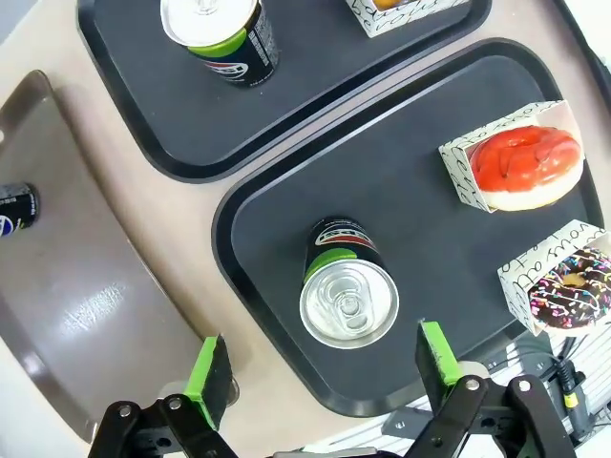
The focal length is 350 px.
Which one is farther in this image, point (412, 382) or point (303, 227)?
point (412, 382)

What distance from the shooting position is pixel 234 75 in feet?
0.692

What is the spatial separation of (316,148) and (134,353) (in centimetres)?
27.8

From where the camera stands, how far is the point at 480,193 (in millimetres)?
217

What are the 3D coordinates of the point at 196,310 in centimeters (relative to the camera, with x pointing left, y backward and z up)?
(10.2, -30.7, -7.2)

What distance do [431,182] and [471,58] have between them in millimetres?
115

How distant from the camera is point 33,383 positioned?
323 millimetres

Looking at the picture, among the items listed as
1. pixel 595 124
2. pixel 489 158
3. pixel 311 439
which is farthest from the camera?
pixel 311 439

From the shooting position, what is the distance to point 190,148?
0.888ft

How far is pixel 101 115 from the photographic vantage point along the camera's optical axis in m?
0.267

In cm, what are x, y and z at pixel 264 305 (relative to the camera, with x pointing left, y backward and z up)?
(3.6, -30.1, -6.4)

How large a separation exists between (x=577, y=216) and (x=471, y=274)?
0.438ft

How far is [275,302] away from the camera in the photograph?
301mm

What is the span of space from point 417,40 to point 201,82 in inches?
7.08

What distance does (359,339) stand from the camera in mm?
176

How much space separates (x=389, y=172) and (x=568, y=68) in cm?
21.9

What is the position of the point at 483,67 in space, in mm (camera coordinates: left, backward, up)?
(-151, -243, 142)

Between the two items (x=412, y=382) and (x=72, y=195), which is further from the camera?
(x=412, y=382)

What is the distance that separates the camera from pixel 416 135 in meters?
0.262

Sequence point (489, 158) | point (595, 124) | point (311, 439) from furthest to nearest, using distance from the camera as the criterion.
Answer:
point (311, 439), point (595, 124), point (489, 158)

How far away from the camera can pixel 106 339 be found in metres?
0.320

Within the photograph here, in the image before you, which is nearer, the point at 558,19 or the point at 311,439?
the point at 558,19

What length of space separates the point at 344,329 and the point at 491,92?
0.759 ft
